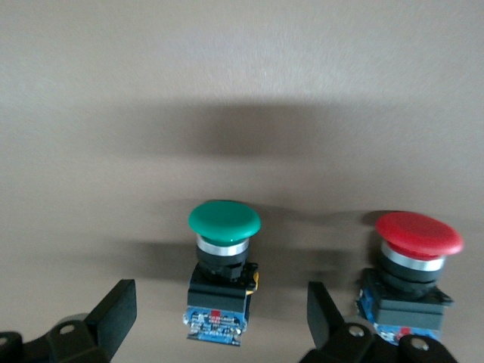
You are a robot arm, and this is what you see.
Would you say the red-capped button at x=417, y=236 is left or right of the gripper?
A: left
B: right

B

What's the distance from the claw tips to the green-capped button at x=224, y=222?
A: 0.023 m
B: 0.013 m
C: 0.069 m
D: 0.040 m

D

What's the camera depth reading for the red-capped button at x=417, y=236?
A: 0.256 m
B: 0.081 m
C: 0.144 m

C

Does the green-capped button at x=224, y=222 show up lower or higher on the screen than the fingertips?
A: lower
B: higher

B

